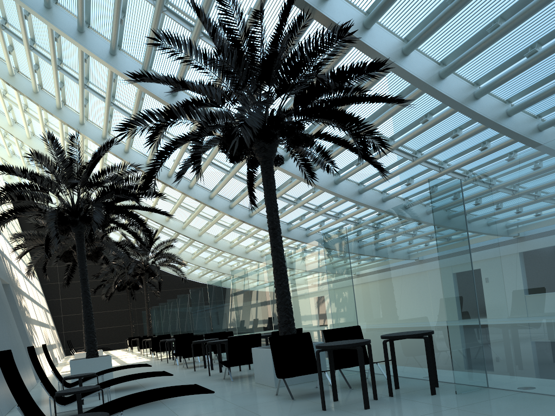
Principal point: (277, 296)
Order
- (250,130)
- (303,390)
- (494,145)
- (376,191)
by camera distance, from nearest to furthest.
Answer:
(250,130) < (303,390) < (494,145) < (376,191)

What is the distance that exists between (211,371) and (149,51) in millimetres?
8490

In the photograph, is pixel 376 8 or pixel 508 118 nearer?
pixel 376 8

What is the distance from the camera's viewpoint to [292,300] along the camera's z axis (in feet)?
36.2

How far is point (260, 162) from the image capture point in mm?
8775

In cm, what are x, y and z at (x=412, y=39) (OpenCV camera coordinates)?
(261, -496, 914)

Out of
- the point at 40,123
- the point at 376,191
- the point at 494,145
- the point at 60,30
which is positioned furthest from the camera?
the point at 40,123

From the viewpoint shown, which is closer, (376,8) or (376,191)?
(376,8)

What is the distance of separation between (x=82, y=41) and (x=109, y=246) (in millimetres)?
7314

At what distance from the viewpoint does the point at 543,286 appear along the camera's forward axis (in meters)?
5.05

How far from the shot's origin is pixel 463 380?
573 centimetres

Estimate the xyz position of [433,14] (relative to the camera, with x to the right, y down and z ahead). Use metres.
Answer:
(2.91, -5.26, 8.84)

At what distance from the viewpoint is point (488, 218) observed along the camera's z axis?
222 inches

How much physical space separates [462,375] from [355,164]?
10091mm

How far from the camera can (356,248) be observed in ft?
27.4

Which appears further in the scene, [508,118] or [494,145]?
[494,145]

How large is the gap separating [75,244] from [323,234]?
1278 centimetres

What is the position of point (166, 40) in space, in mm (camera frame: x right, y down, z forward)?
(-1720, -3959, 7332)

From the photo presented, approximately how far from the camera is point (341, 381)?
7.73 meters

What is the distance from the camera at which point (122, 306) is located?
36551 mm

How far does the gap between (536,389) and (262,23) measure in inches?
259

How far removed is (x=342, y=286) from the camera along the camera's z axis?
8480mm

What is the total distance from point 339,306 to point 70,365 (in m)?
7.37
